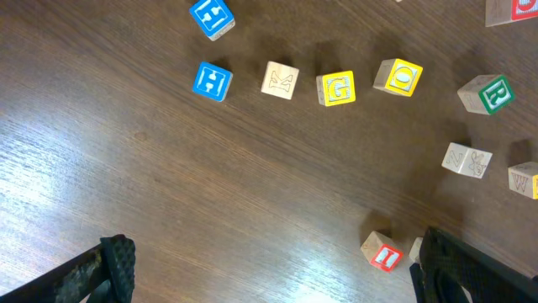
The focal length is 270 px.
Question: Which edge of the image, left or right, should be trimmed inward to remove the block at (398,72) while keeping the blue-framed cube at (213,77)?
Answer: Right

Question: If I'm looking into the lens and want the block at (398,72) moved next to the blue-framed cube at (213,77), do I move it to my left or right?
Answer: Right

